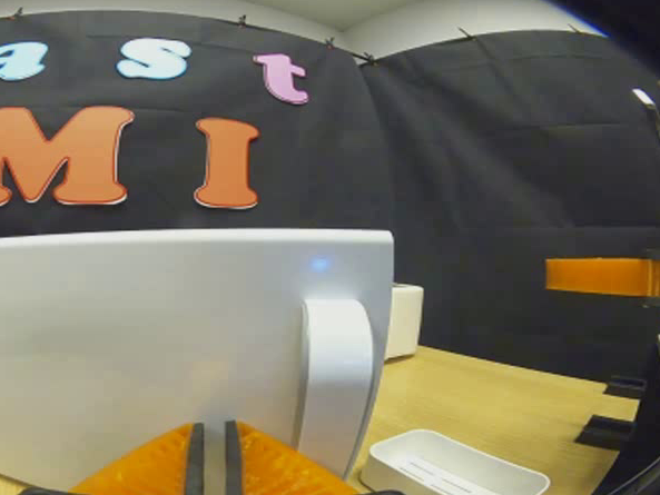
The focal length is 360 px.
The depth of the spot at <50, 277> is 10.0 cm.
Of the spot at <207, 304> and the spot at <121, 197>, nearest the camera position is the spot at <207, 304>.
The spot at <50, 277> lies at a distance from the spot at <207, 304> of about 6.2 cm.
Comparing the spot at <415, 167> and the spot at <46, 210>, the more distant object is the spot at <415, 167>.
